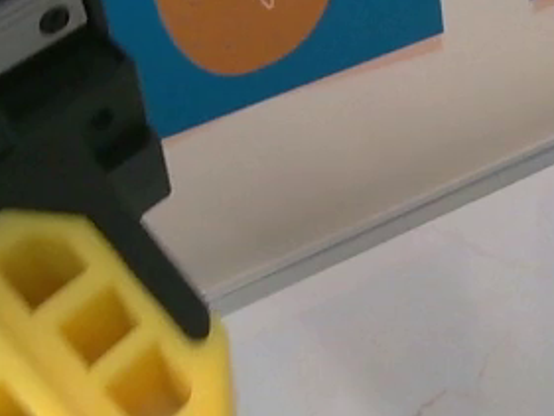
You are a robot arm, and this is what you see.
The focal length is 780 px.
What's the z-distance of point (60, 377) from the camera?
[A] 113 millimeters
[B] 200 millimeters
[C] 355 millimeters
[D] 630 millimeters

[A]

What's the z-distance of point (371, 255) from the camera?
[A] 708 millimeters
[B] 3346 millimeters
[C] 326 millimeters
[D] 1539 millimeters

[A]

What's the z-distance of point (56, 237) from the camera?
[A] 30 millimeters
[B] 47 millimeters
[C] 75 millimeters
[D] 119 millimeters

[D]

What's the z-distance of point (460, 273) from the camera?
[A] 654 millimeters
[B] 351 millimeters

[A]

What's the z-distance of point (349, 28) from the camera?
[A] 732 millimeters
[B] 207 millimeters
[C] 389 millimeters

[A]

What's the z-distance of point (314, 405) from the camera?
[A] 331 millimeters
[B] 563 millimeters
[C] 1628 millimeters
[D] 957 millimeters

[B]

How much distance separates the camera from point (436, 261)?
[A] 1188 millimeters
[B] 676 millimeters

[B]

